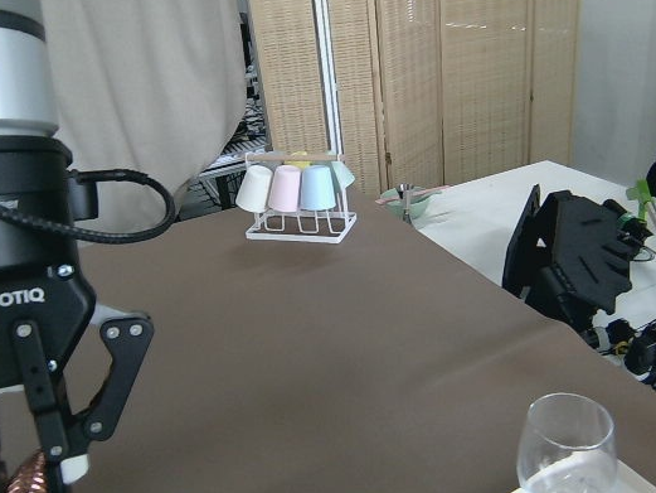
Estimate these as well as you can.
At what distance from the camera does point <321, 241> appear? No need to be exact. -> approx. 4 feet
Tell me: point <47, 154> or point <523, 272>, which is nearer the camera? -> point <47, 154>
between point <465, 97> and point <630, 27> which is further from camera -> point <630, 27>
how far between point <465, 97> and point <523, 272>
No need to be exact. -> approx. 5 feet
